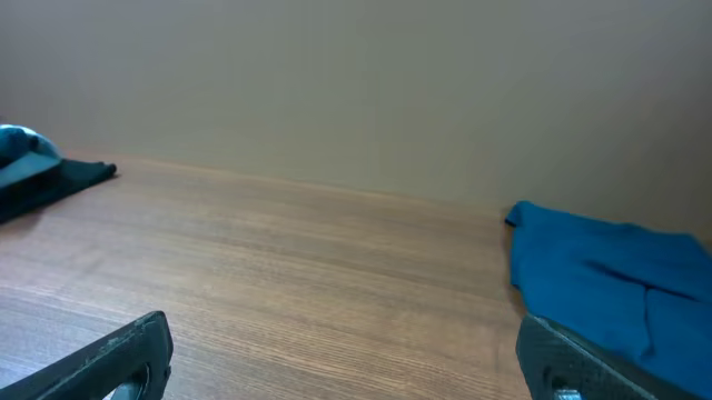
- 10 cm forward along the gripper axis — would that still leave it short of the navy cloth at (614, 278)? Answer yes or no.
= Yes
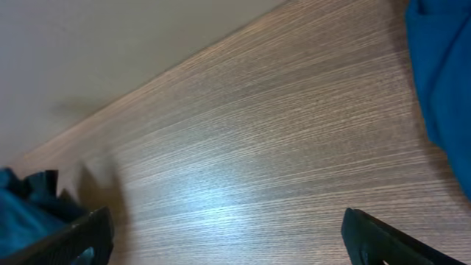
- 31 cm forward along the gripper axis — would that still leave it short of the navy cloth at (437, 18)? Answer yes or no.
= No
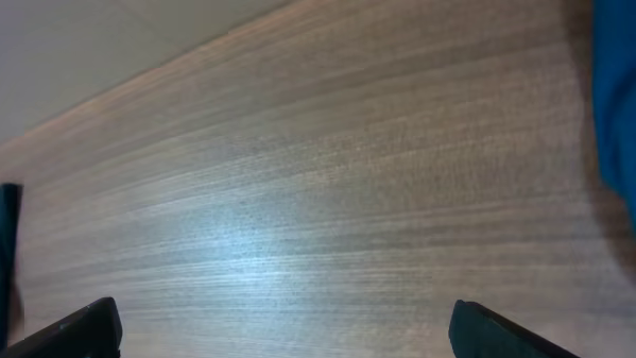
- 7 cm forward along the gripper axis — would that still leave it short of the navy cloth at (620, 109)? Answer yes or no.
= Yes
